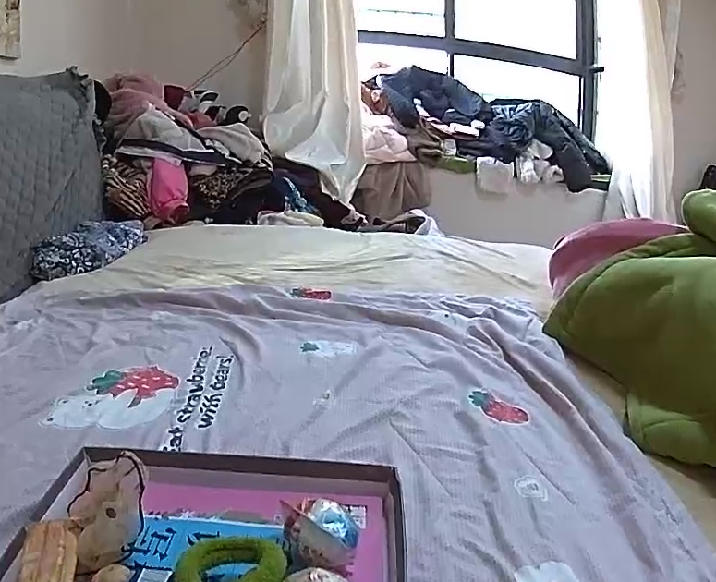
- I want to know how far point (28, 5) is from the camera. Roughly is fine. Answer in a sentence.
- The estimated depth of point (28, 5) from the camera is 1.61 m.
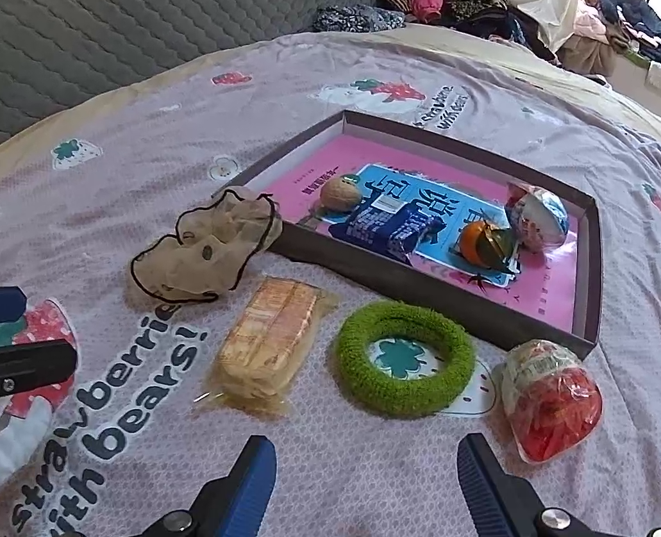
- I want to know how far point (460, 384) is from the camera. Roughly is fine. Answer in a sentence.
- The estimated depth of point (460, 384) from the camera is 0.19 m.
